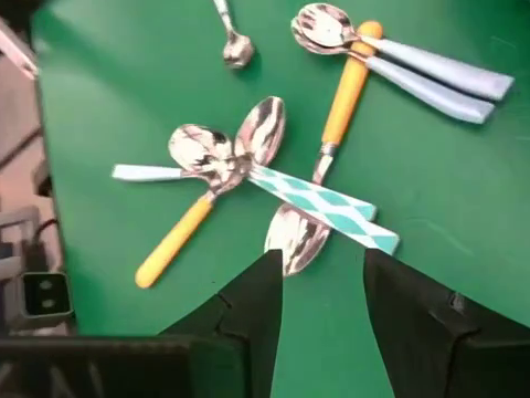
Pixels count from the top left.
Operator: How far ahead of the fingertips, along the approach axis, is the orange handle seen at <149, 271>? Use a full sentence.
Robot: The forward distance from the fingertips along the gripper's pointing direction to the orange handle seen at <149, 271> is 160mm.
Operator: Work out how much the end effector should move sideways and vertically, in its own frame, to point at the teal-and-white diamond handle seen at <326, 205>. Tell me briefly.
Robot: Go 13mm right and 27mm down.
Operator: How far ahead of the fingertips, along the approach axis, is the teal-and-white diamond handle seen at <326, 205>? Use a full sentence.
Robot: The forward distance from the fingertips along the gripper's pointing direction to the teal-and-white diamond handle seen at <326, 205> is 121mm.
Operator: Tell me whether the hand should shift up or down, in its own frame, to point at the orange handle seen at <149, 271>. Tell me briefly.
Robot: It's down in the gripper's frame.
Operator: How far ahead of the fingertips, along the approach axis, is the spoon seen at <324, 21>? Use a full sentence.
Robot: The forward distance from the fingertips along the gripper's pointing direction to the spoon seen at <324, 21> is 190mm.
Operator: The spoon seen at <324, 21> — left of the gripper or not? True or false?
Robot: False
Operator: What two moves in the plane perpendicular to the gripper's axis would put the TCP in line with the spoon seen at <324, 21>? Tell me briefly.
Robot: The gripper should go 14mm right and 88mm up.
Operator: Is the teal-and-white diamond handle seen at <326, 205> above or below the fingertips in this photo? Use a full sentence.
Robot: The teal-and-white diamond handle seen at <326, 205> appears above the fingertips in the photo.
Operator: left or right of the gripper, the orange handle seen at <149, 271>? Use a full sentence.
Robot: In the photo, the orange handle seen at <149, 271> is found to the left of the gripper.
